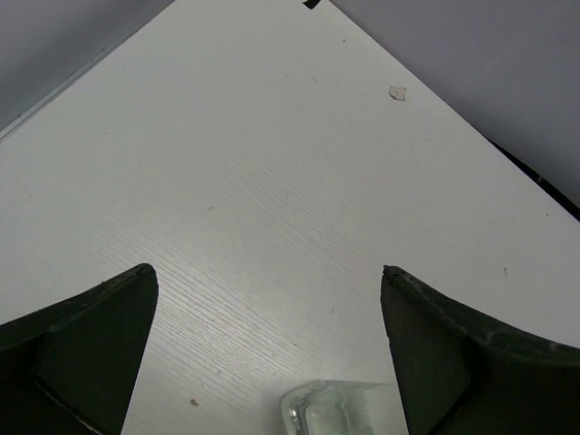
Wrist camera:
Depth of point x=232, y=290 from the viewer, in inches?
about 14.3 in
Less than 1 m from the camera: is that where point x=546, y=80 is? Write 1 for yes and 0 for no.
1
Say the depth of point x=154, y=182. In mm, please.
about 366 mm
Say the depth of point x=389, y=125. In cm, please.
about 51.1 cm
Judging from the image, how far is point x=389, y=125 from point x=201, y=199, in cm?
about 26.5 cm
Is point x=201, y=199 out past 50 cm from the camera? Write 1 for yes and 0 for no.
0
